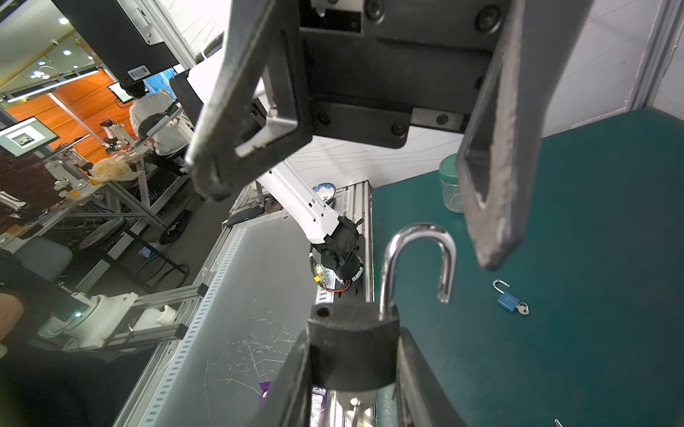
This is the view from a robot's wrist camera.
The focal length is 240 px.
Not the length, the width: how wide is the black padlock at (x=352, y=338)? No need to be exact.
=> approx. 3 centimeters
